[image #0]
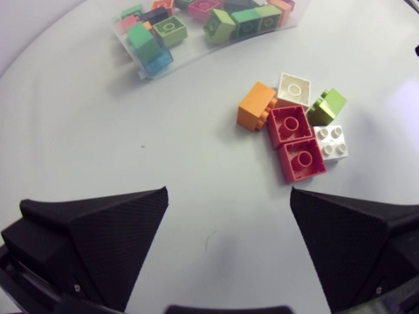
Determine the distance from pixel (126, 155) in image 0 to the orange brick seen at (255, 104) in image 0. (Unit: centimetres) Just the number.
12.9
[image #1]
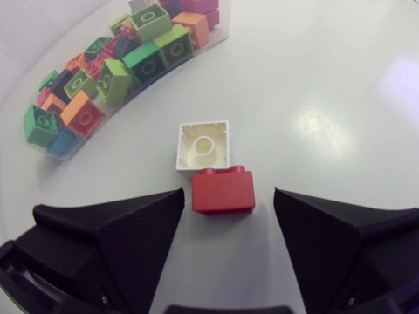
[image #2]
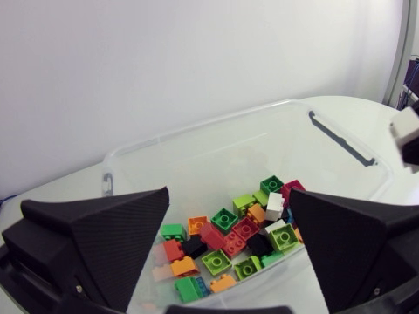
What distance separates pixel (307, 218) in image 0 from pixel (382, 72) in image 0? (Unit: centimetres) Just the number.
28.0
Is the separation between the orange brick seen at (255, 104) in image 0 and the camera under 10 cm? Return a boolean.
False
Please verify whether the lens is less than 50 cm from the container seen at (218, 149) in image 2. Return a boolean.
True
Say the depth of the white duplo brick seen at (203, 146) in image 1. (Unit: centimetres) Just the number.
12.1
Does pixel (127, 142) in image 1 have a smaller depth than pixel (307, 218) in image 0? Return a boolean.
False
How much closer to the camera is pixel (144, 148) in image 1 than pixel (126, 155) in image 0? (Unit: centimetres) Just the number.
3.0
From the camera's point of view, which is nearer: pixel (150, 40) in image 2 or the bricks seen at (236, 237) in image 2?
bricks seen at (236, 237) in image 2
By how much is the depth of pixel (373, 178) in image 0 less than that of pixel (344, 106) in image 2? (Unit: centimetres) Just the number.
42.6
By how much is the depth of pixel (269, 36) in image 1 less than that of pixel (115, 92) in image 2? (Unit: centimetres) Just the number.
22.1
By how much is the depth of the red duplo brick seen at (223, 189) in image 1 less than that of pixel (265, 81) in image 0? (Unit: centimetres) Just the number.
9.3
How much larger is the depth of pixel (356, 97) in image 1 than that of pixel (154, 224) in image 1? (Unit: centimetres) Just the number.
6.1
